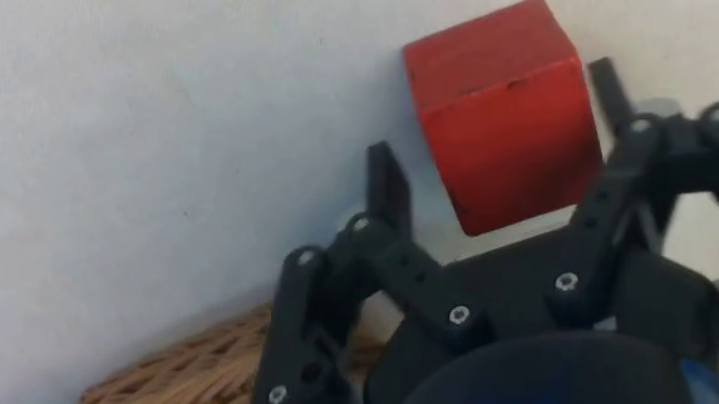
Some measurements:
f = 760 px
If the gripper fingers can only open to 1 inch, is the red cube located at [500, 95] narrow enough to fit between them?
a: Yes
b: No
b
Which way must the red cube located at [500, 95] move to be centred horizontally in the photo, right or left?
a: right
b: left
b
